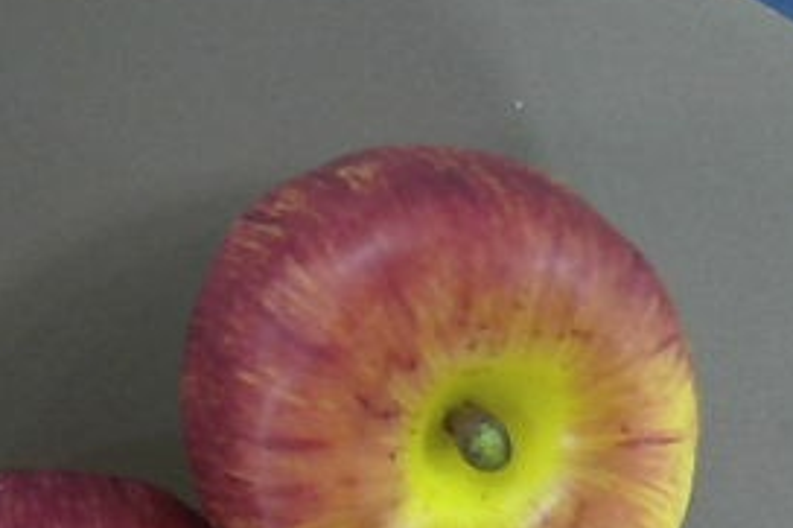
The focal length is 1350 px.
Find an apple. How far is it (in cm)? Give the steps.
Pixel: (441, 401)
Endpoints: (186, 338), (698, 427)
Size in the image = sqrt((698 - 186)^2 + (427 - 338)^2) = 520 px
Real size: about 6.7 cm
Depth = focal length * real size / size in the image = 1350 * 6.7 / 520 = 17.4 cm
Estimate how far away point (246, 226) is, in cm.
18.2
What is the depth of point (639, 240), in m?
0.23
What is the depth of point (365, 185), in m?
0.17
